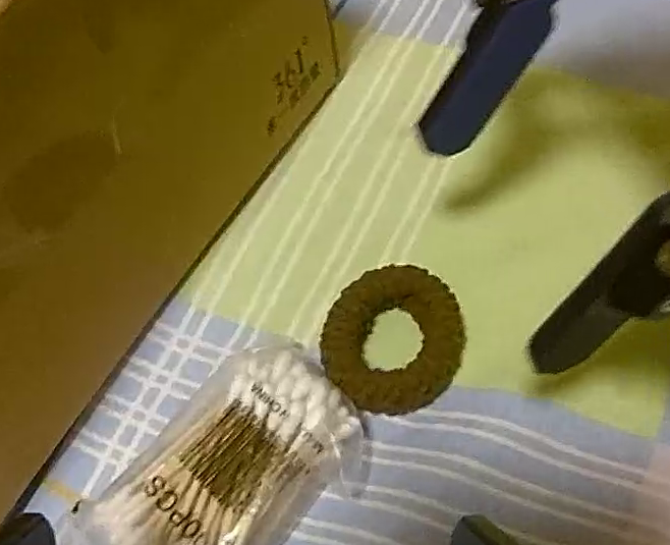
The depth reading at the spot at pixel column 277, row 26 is 241 millimeters.
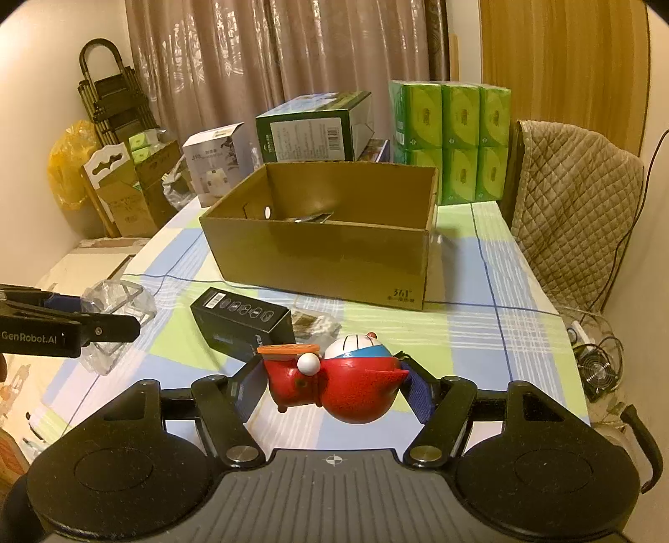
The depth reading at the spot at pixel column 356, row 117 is 584 millimeters.
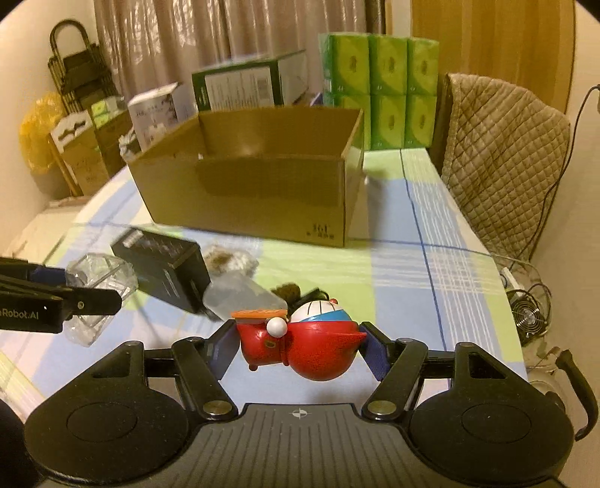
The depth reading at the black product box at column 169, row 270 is 273 millimeters.
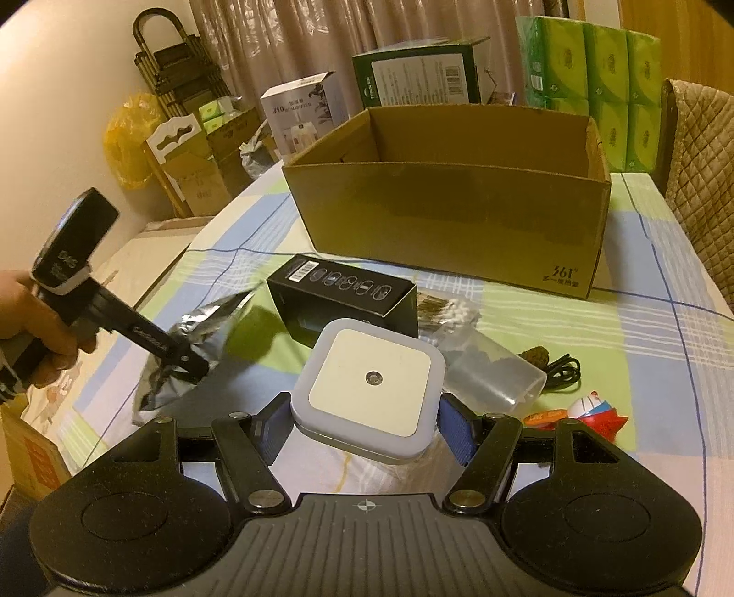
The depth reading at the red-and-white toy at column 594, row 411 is 180 millimeters.
